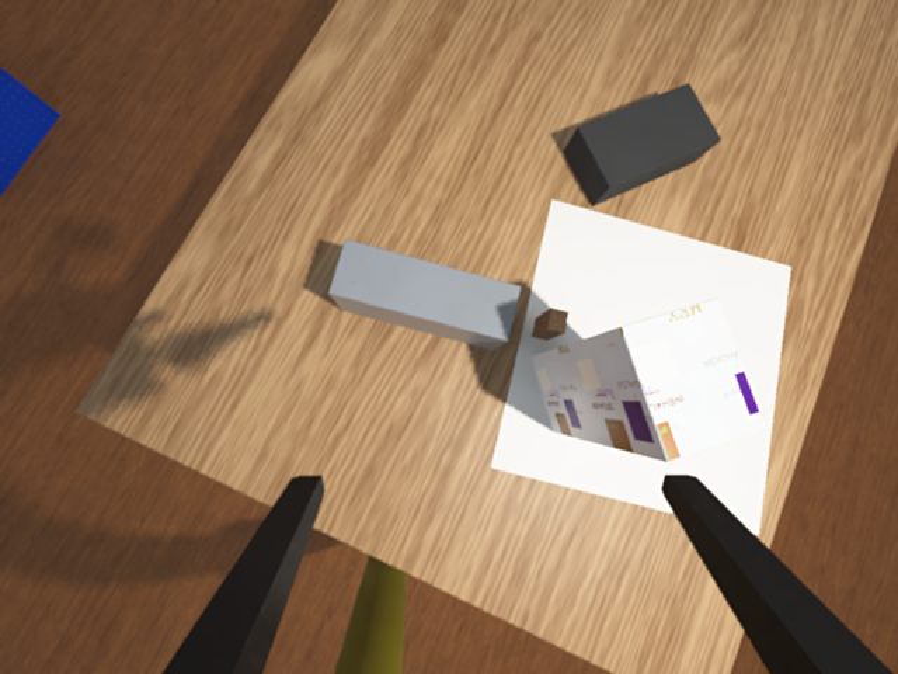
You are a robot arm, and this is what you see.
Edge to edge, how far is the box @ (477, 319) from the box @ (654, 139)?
168 millimeters
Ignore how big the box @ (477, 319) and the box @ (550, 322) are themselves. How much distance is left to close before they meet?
40 millimeters
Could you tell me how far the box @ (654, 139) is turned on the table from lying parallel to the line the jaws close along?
25 degrees
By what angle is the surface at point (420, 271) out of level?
0 degrees
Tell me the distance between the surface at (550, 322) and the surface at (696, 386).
171 millimeters
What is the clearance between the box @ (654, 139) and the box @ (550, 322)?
155 millimeters
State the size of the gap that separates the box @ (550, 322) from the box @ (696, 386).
13 millimeters
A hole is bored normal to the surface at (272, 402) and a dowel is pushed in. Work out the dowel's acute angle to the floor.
90 degrees
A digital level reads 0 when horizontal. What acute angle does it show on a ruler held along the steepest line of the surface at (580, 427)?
90 degrees
